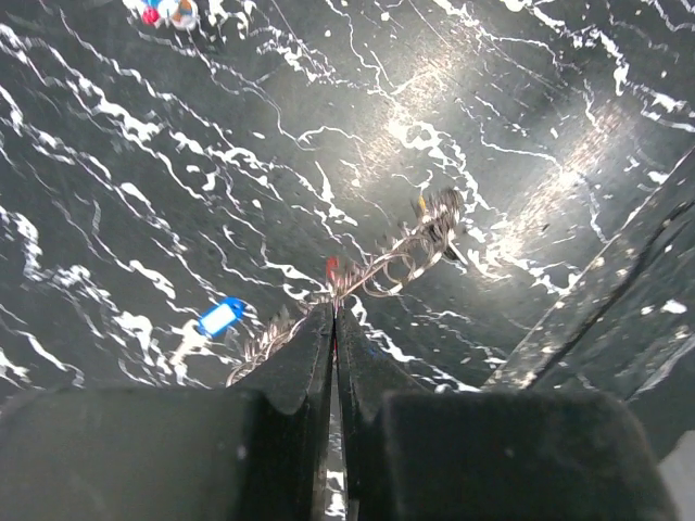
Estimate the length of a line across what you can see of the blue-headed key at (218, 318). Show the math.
Actual size ≈ 5.1 cm
Endpoints: (200, 332), (242, 301)
Size in the image = √((242 − 200)² + (332 − 301)²) = 52 px
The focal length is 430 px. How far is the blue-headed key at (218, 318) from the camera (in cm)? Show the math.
Distance from the camera = focal length × actual size / size in the image = 430 × 5.1 / 52 = 42.2 cm
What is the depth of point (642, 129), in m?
0.327
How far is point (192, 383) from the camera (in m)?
0.414
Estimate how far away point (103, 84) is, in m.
0.390
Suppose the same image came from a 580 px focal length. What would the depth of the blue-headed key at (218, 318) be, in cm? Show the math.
Distance from the camera = focal length × actual size / size in the image = 580 × 5.1 / 52 = 56.9 cm
